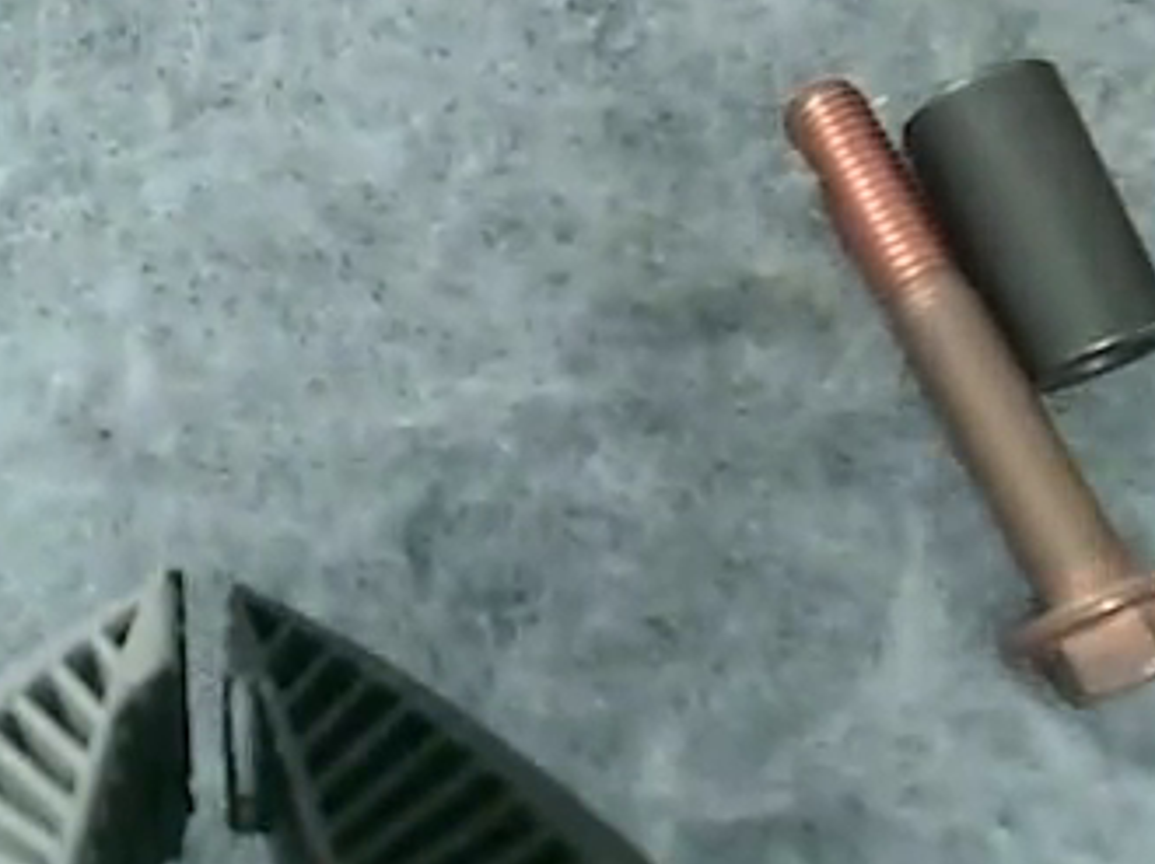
Prompt: How much distance lies between the spare sleeve at pixel column 1041, row 229 and the bolt at pixel column 981, row 414, point to point?
Response: 0.022 m

Prompt: What size is the spare sleeve along its longest edge?
Response: 0.036 m

Prompt: please estimate depth for the bolt
Response: 0.171 m

Prompt: How far does the camera sit from the spare sleeve?
Response: 0.173 m

